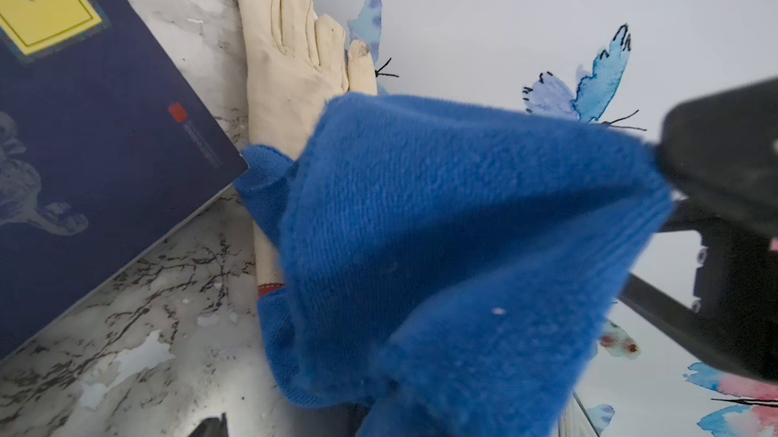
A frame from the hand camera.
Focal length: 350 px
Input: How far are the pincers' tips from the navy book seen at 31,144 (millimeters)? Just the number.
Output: 131
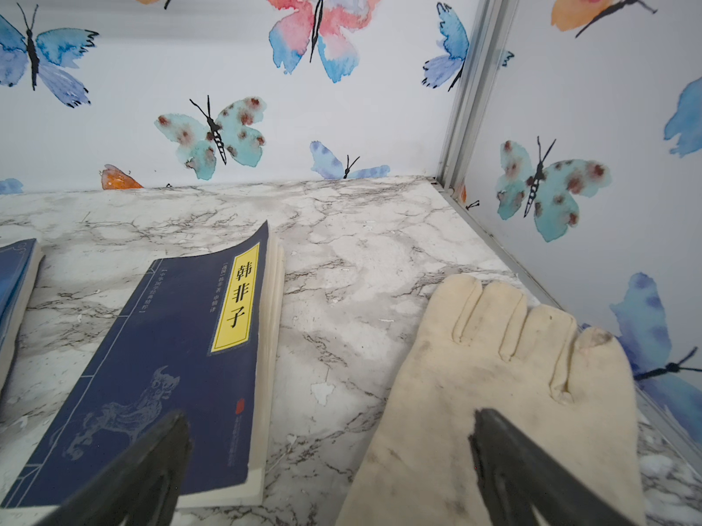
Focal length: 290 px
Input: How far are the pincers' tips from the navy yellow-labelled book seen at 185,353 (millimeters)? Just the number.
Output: 150
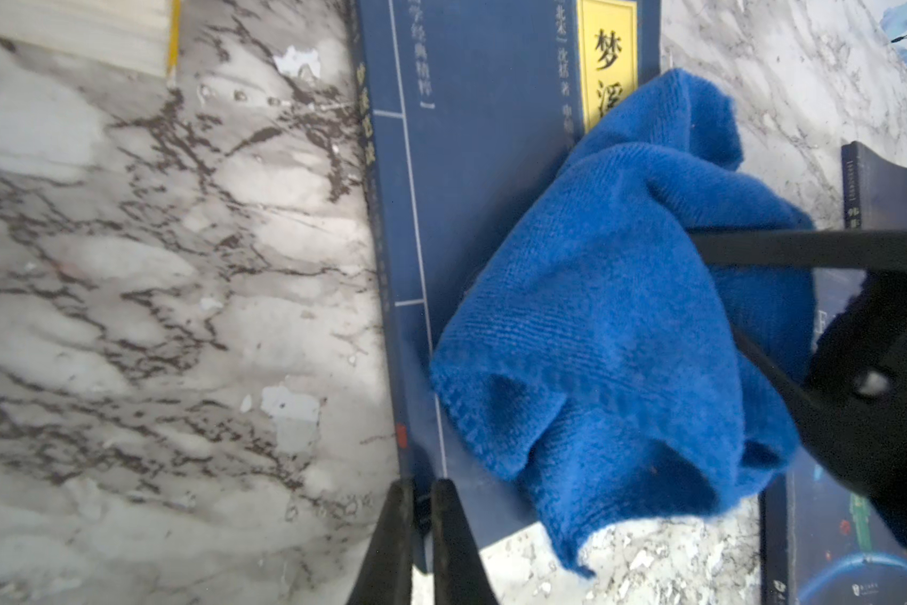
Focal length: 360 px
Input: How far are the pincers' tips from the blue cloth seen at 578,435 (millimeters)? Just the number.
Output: 53
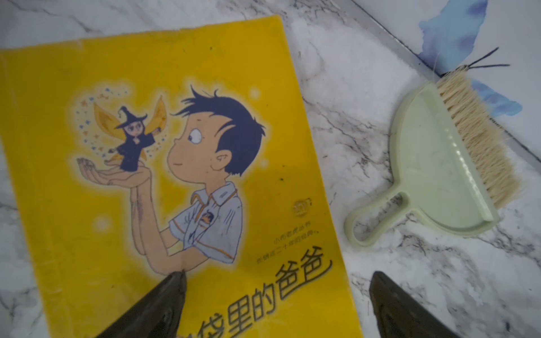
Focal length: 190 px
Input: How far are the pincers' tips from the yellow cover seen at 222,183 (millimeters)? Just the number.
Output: 53
